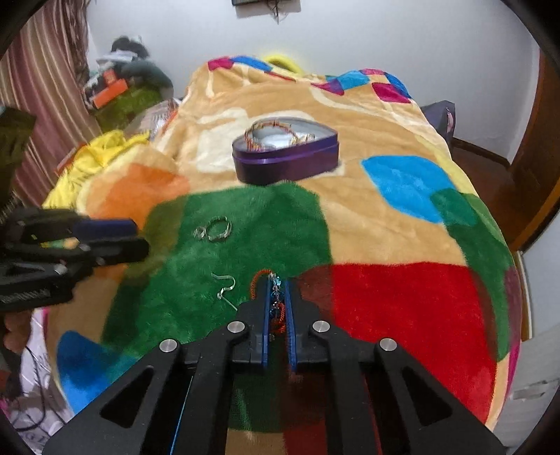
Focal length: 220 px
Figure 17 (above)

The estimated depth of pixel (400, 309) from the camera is 10.0 cm.
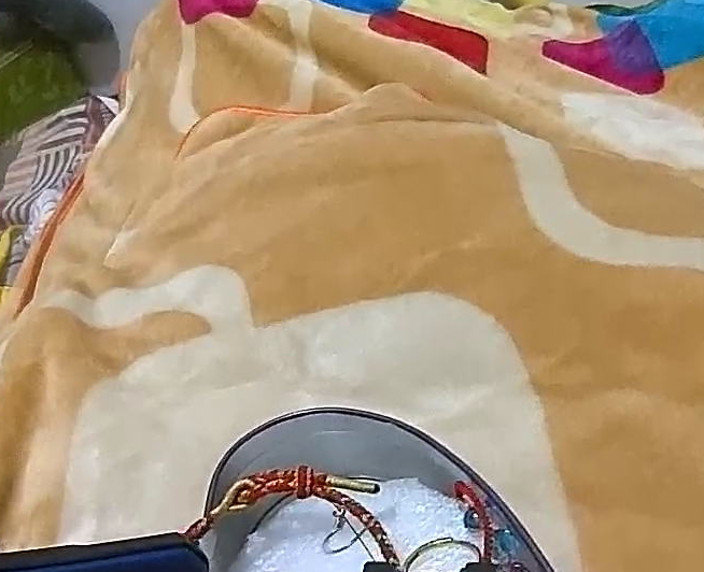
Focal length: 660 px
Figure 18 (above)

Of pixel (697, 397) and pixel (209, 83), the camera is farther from pixel (209, 83).
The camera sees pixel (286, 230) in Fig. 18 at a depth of 27.7 cm.
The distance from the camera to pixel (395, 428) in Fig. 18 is 16.8 cm.
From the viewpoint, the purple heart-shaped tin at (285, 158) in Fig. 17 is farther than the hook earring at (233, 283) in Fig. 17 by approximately 4.3 cm.
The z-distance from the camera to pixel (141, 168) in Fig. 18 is 54.2 cm.
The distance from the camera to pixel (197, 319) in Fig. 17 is 11.7 cm.
